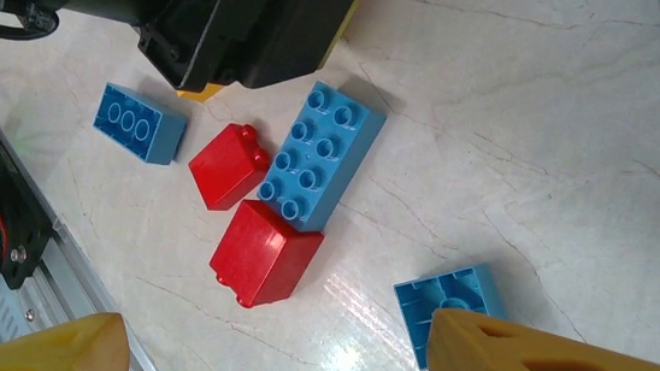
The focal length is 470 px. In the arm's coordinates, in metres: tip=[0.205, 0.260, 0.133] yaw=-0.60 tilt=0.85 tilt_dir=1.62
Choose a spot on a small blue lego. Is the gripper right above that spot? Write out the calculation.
Small blue lego: pixel (441, 299)
Where the gripper would land: (436, 291)
Offset right in the image ≈ 0.001 m
Offset up in the image ≈ -0.003 m
Image right, in the arm's axes = (cos(yaw), sin(yaw)) = (cos(-0.60), sin(-0.60)) = (0.825, -0.565)
Image up, in the arm's axes = (-sin(yaw), cos(yaw)) = (0.565, 0.825)
Move = offset right × image right + offset up × image up = 0.001 × (0.825, -0.565) + (-0.003) × (0.565, 0.825) = (-0.001, -0.003) m
Target = tip + move = (0.205, 0.260) + (-0.001, -0.003) = (0.204, 0.257) m
Distance to move = √((-0.001)² + (-0.003)²) = 0.003 m
Lined up (within 0.02 m)? 0.003 < 0.02, so yes
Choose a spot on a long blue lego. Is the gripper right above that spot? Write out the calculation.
Long blue lego: pixel (319, 155)
Where the gripper would land: (436, 291)
Offset right in the image ≈ -0.045 m
Offset up in the image ≈ 0.057 m
Image right, in the arm's axes = (cos(yaw), sin(yaw)) = (cos(-0.60), sin(-0.60)) = (0.825, -0.565)
Image up, in the arm's axes = (-sin(yaw), cos(yaw)) = (0.565, 0.825)
Move = offset right × image right + offset up × image up = -0.045 × (0.825, -0.565) + 0.057 × (0.565, 0.825) = (-0.005, 0.072) m
Target = tip + move = (0.205, 0.260) + (-0.005, 0.072) = (0.200, 0.332) m
Distance to move = √((-0.005)² + 0.072²) = 0.072 m
Lined up (within 0.02 m)? 0.072 ≥ 0.02, so no
